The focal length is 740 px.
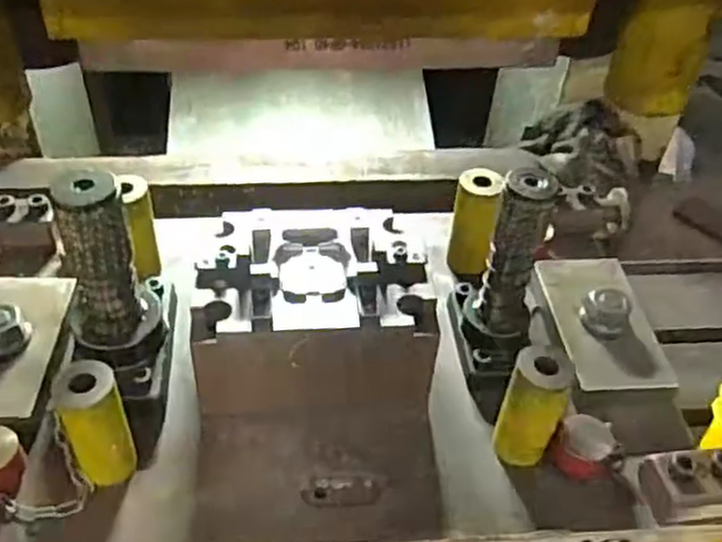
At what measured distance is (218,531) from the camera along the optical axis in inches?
20.24

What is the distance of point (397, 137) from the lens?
49.81 inches

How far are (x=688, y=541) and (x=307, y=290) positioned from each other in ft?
1.116

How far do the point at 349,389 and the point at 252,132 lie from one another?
80.3cm

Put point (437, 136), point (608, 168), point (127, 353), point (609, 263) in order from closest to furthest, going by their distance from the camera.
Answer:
1. point (127, 353)
2. point (609, 263)
3. point (608, 168)
4. point (437, 136)

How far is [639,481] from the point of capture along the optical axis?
1.822 feet

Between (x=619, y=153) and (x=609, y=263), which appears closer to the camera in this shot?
(x=609, y=263)

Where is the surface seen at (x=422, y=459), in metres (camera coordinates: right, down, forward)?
(0.046, 0.144, 0.558)

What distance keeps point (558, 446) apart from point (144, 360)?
32.3 cm

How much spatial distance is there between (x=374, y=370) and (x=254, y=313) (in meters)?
0.099

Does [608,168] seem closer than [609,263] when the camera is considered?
No

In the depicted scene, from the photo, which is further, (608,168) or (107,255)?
(608,168)

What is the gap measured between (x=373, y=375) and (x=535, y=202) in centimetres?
17.1

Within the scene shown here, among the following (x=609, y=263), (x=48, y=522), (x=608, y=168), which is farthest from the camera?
(x=608, y=168)

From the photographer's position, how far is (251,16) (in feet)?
1.048

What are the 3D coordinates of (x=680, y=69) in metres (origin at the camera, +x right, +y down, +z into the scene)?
(0.141, -0.089, 0.338)

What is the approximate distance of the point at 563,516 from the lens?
54.7 cm

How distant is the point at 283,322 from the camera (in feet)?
1.724

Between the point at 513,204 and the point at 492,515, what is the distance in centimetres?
22.6

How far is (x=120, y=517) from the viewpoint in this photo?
51.4 centimetres

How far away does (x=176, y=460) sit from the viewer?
552 millimetres

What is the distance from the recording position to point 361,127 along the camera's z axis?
129.3cm

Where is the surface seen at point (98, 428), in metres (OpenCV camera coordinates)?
(-0.174, 0.105, 0.479)
